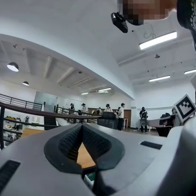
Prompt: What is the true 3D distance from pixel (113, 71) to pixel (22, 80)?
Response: 6.68 m

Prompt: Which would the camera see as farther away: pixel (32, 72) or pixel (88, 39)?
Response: Pixel (32, 72)

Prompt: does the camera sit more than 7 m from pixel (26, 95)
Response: No

